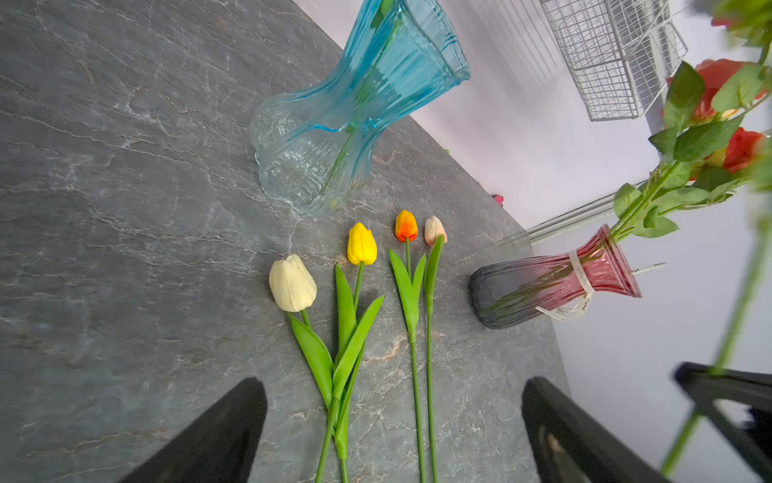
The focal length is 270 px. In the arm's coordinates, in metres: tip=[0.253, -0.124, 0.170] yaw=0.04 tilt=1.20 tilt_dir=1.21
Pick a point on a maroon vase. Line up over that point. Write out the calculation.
Maroon vase: pixel (518, 285)
Spot straight below the gripper: (230, 407)
Error right in the image ≈ 0.353 m
Error up in the image ≈ 0.160 m
Image right, in the arm's axes = (cos(yaw), sin(yaw)) = (cos(0.04), sin(0.04)) = (0.999, 0.040)
Image up, in the arm's axes = (-sin(yaw), cos(yaw)) = (-0.040, 0.999)
Move = error right × image right + error up × image up = 0.353 × (0.999, 0.040) + 0.160 × (-0.040, 0.999) = (0.346, 0.174) m
Target = tip + move = (0.253, -0.124) + (0.346, 0.174) = (0.599, 0.050) m
Length of the move = √(0.346² + 0.174²) = 0.387 m
Lined up before the move (within 0.02 m)? 0.387 ≥ 0.02, so no
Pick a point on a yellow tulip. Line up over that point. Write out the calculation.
Yellow tulip: pixel (363, 248)
Spot straight below the gripper: (230, 407)
Error right in the image ≈ 0.087 m
Error up in the image ≈ 0.142 m
Image right, in the arm's axes = (cos(yaw), sin(yaw)) = (cos(0.04), sin(0.04)) = (0.999, 0.040)
Image up, in the arm's axes = (-sin(yaw), cos(yaw)) = (-0.040, 0.999)
Move = error right × image right + error up × image up = 0.087 × (0.999, 0.040) + 0.142 × (-0.040, 0.999) = (0.081, 0.145) m
Target = tip + move = (0.253, -0.124) + (0.081, 0.145) = (0.334, 0.021) m
Length of the move = √(0.081² + 0.145²) = 0.166 m
Lined up before the move (within 0.02 m)? 0.166 ≥ 0.02, so no
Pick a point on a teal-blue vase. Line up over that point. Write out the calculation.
Teal-blue vase: pixel (315, 129)
Spot straight below the gripper: (230, 407)
Error right in the image ≈ -0.019 m (measured parallel to the ground, though from here the point appears right of the landing spot)
Error up in the image ≈ 0.177 m
Image right, in the arm's axes = (cos(yaw), sin(yaw)) = (cos(0.04), sin(0.04)) = (0.999, 0.040)
Image up, in the arm's axes = (-sin(yaw), cos(yaw)) = (-0.040, 0.999)
Move = error right × image right + error up × image up = -0.019 × (0.999, 0.040) + 0.177 × (-0.040, 0.999) = (-0.026, 0.176) m
Target = tip + move = (0.253, -0.124) + (-0.026, 0.176) = (0.227, 0.052) m
Length of the move = √((-0.026)² + 0.176²) = 0.178 m
Lined up before the move (within 0.02 m)? 0.178 ≥ 0.02, so no
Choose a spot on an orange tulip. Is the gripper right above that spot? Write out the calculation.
Orange tulip: pixel (405, 230)
Spot straight below the gripper: (230, 407)
Error right in the image ≈ 0.160 m
Error up in the image ≈ 0.200 m
Image right, in the arm's axes = (cos(yaw), sin(yaw)) = (cos(0.04), sin(0.04)) = (0.999, 0.040)
Image up, in the arm's axes = (-sin(yaw), cos(yaw)) = (-0.040, 0.999)
Move = error right × image right + error up × image up = 0.160 × (0.999, 0.040) + 0.200 × (-0.040, 0.999) = (0.152, 0.206) m
Target = tip + move = (0.253, -0.124) + (0.152, 0.206) = (0.405, 0.082) m
Length of the move = √(0.152² + 0.206²) = 0.256 m
Lined up (within 0.02 m)? 0.256 ≥ 0.02, so no
